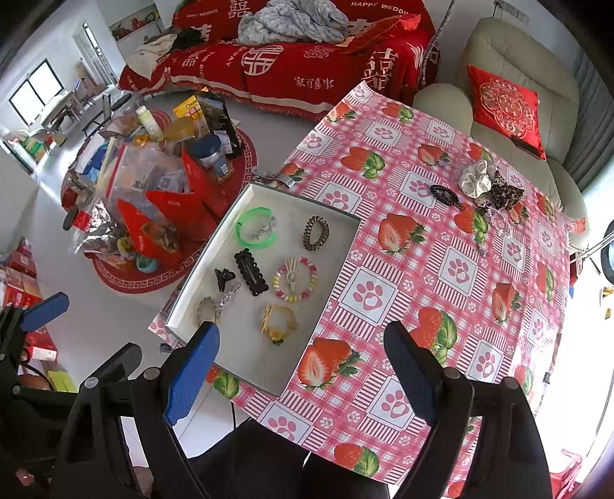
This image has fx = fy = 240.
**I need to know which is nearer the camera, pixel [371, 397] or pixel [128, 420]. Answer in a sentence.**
Comparing pixel [371, 397] and pixel [128, 420], the smaller distance from the camera belongs to pixel [371, 397].

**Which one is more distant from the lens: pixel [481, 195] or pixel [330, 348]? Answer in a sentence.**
Of pixel [481, 195] and pixel [330, 348], the more distant from the viewpoint is pixel [481, 195].

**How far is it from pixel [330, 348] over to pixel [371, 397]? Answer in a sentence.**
Pixel [371, 397] lies at a distance from pixel [330, 348] of about 3.9 in.

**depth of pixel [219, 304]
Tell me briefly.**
The camera depth at pixel [219, 304] is 13.8 in.

